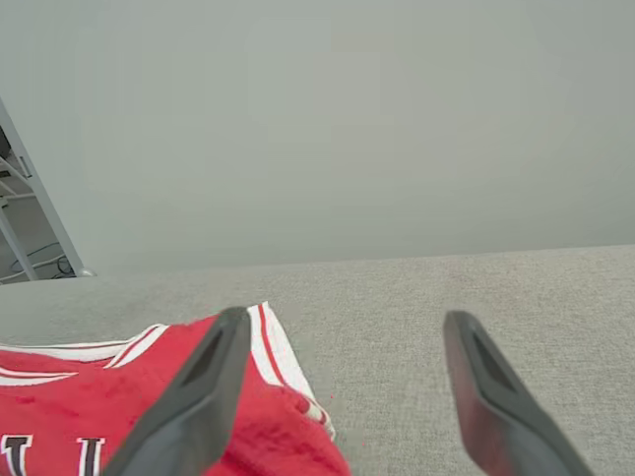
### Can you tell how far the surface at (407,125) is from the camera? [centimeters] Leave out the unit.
61.1

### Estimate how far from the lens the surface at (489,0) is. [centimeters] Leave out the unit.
52.7

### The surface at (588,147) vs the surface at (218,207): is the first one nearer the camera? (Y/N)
Y

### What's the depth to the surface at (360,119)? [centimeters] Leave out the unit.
62.4

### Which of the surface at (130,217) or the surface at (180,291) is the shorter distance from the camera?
surface at (180,291)

